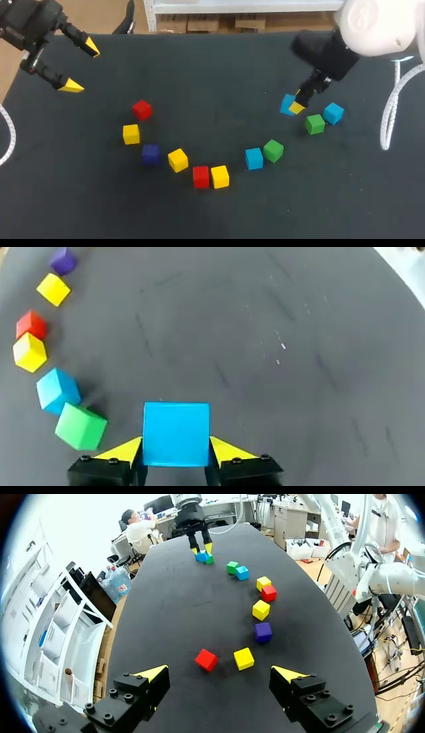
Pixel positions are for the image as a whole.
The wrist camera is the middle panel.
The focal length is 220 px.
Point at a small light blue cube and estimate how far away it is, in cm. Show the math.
Location: (176, 434)
Endpoints: (143, 434), (209, 434)
Apparent size = 209 − 143 = 66 px
Real size ≈ 3.0 cm
Depth = focal length × real size ÷ apparent size = 220 × 3.0 ÷ 66 = 10.0 cm
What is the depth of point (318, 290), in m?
0.187
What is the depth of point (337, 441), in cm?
13.6
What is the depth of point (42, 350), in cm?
22.5
